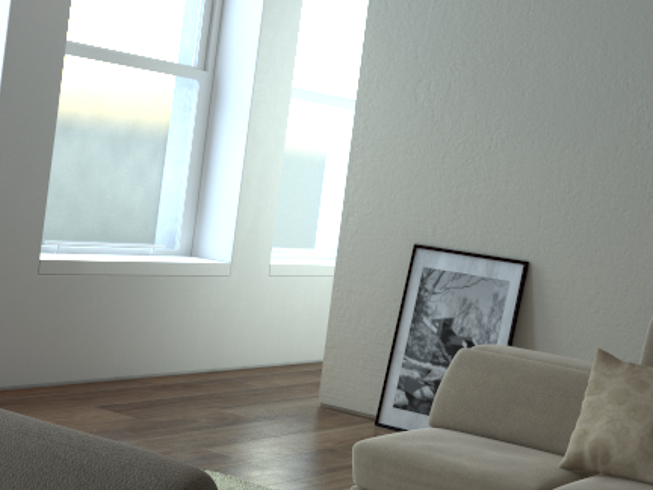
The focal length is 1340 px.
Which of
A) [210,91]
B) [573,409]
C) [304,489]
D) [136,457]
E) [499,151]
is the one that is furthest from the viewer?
[210,91]

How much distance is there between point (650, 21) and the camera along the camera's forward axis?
21.5ft

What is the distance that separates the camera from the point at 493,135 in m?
7.05

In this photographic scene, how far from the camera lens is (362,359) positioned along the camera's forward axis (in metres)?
7.50

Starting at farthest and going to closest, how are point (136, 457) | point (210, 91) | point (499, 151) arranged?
point (210, 91), point (499, 151), point (136, 457)

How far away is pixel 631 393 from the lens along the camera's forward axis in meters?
4.74

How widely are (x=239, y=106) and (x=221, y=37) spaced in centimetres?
48

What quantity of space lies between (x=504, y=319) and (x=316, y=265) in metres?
2.47

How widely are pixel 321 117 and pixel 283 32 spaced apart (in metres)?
1.14

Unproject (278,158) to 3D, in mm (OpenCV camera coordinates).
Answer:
(-303, -560, 8657)

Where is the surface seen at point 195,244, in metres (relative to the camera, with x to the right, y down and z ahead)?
(-0.82, -0.01, 8.59)

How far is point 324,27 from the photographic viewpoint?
9.49 meters

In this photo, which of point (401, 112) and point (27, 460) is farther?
point (401, 112)

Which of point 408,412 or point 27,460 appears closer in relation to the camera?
point 27,460

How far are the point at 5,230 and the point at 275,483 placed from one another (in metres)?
2.15

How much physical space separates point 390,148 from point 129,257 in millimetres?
1682

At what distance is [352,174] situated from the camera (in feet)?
24.8

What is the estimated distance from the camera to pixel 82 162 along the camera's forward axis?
7.74 m

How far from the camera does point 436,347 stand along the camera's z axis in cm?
710

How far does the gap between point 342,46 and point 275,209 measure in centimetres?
162

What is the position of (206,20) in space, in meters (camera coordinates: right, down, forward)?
(-0.75, -1.41, 8.46)

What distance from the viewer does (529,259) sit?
272 inches

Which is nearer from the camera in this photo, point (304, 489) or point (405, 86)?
point (304, 489)
